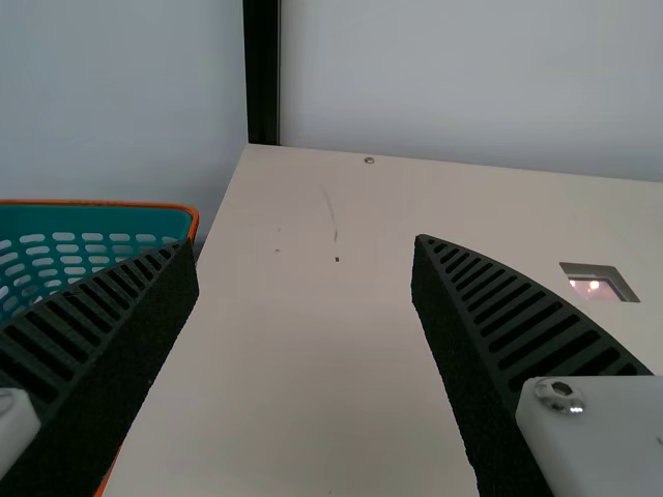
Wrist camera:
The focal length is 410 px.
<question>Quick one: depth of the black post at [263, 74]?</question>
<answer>It's 50.4 centimeters away.</answer>
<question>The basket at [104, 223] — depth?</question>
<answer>Depth: 51.9 centimeters.</answer>
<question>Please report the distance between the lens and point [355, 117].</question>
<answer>Roughly 57.6 centimeters.</answer>
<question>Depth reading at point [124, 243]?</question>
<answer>I'd say 53.6 centimeters.</answer>
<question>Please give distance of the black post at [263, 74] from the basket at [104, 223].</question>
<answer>Straight line: 28.0 centimeters.</answer>
